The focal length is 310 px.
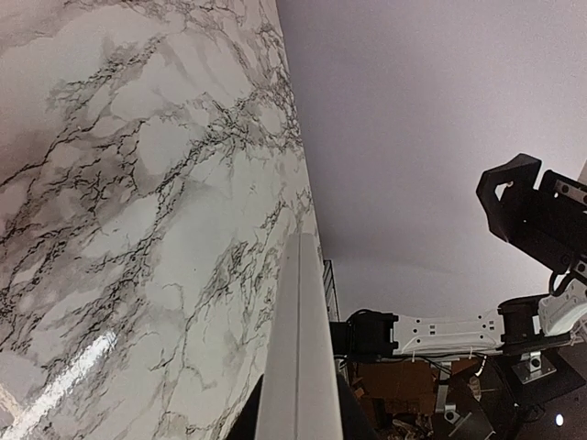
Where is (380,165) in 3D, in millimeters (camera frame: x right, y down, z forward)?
(162, -122, 598)

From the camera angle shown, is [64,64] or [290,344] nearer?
[290,344]

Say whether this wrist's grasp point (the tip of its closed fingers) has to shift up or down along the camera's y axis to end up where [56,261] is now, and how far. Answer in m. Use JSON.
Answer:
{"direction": "up", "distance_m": 0.035}

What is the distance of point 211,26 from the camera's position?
10.90 inches

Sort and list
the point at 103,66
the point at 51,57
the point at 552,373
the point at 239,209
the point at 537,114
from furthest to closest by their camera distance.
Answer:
the point at 552,373 > the point at 537,114 > the point at 239,209 > the point at 103,66 > the point at 51,57

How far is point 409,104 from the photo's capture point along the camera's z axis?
536 mm

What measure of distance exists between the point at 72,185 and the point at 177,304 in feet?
0.39

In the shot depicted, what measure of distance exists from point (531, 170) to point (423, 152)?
0.41m

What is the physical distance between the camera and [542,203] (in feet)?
0.61

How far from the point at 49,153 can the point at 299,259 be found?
5.56 inches

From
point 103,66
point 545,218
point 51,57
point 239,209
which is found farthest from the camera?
point 239,209

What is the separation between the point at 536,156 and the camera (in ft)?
1.64

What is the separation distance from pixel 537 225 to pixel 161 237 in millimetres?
282

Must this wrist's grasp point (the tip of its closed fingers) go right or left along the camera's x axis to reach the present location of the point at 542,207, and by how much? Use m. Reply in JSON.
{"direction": "right", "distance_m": 0.184}

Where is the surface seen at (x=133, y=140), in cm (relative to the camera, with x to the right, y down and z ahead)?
(-11.3, -5.8, 18.5)

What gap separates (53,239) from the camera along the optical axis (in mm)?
126

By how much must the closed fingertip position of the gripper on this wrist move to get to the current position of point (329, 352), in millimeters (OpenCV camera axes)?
(7, -21, -20)

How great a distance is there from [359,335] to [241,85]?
0.42 metres

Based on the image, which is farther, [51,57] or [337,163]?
[337,163]

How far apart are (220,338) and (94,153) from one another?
196mm

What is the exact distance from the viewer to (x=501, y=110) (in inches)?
19.27

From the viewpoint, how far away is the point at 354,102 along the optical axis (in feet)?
1.83

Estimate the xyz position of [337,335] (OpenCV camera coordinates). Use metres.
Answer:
(0.067, 0.189, 0.510)

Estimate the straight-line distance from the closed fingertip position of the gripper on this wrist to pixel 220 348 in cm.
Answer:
20.1

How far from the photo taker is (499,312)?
0.43 metres

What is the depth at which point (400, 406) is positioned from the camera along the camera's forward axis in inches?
103.72

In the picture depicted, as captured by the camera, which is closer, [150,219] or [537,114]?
[150,219]
